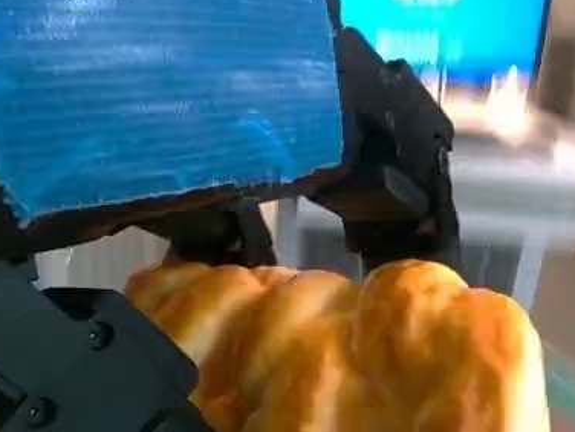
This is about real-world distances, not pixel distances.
As the crow flies, point [32, 411] to point [94, 365] is 1cm.
Along the camera's viewing axis, point [136, 325] is 9cm out.
From the viewpoint of this photo, point [32, 411] is 7cm away.
Point [109, 386] lies at roughly 8cm from the camera.
From the viewpoint of this photo, point [6, 391] is 7cm away.
The distance from point [485, 245] to point [136, 325] is 105cm.
The distance from the camera to point [94, 365] is 8cm.
From the viewpoint of this photo, point [485, 245] is 107cm away.
